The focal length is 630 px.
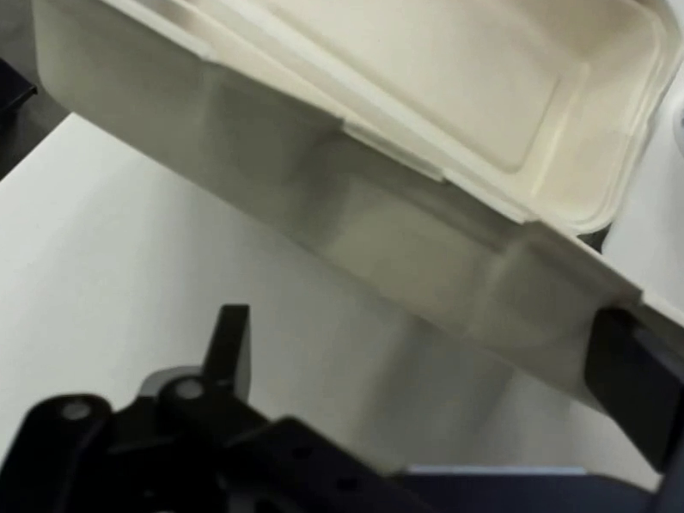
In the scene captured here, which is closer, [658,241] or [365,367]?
[365,367]

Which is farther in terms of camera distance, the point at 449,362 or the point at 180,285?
the point at 449,362

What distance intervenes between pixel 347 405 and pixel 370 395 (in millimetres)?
13

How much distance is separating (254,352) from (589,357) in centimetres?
15.4

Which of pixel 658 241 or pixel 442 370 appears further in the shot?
pixel 658 241

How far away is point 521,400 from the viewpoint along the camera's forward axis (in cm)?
32.0

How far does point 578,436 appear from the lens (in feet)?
1.075

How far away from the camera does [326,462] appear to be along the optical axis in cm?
8.8

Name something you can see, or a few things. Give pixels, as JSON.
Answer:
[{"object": "clamshell takeout container", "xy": [424, 46]}]

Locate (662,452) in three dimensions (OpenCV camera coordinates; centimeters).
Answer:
(6.5, 4.0, 13.3)

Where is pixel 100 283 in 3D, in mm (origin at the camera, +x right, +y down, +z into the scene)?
(-103, 12, 261)

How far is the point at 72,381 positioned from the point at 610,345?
20.0 cm

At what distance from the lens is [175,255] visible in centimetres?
27.5

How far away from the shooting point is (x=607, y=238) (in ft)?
1.191

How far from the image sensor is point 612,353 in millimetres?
152

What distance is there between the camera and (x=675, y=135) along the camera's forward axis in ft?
1.311

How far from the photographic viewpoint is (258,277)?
28.6cm

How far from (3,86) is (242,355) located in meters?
1.027
